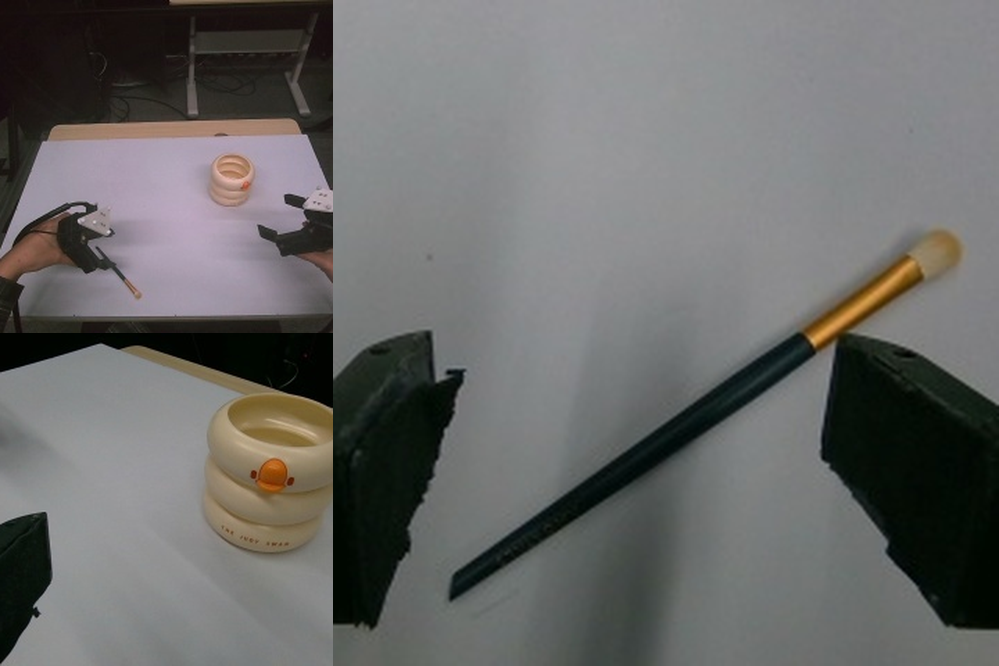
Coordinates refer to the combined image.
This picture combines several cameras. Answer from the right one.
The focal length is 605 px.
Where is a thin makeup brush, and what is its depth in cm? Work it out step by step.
Position in the image: (711, 409)
Endpoints: (453, 577), (955, 240)
Size in pixels = sqrt((955 - 453)^2 + (577 - 240)^2) = 605 px
Actual size ≈ 15.7 cm
Depth = focal length * actual size / size in pixels = 605 * 15.7 / 605 = 15.7 cm
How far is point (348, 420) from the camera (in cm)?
7.2
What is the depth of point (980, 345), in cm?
15.9
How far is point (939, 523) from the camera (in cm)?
7.6
